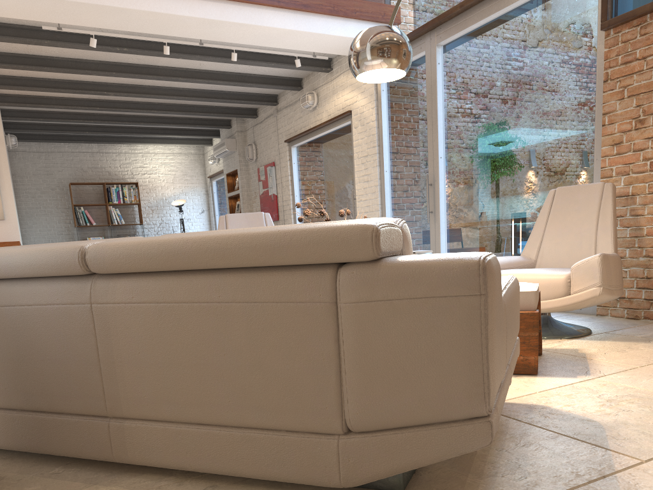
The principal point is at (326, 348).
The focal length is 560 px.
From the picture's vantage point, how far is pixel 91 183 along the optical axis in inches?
445

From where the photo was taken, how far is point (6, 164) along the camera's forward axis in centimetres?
807

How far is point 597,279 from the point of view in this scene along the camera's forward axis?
125 inches

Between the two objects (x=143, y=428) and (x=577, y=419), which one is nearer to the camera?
(x=143, y=428)

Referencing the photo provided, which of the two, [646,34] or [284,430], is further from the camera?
[646,34]

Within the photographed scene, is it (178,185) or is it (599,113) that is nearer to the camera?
(599,113)

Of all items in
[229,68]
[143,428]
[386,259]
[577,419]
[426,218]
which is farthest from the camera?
[229,68]

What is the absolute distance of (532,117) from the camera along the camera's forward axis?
4.73 meters

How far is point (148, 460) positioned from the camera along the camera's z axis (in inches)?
67.5

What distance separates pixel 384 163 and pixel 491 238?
194cm

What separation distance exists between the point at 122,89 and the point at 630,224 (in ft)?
22.6

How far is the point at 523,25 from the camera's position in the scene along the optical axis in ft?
15.4

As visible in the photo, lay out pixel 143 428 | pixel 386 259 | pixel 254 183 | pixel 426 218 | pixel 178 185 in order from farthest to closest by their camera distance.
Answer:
pixel 178 185 → pixel 254 183 → pixel 426 218 → pixel 143 428 → pixel 386 259

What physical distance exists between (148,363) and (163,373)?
0.19 ft

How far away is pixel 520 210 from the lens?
16.4 feet

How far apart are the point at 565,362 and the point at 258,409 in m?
2.01

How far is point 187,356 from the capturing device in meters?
1.58

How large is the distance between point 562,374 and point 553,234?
1710 mm

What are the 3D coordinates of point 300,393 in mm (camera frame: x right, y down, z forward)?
(-68, 119, 1468)

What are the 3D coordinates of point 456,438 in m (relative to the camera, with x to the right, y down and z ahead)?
(0.31, 0.21, 1.33)

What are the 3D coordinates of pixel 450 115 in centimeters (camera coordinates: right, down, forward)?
(125, -234, 560)

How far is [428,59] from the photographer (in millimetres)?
5672

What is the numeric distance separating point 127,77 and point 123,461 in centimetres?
676
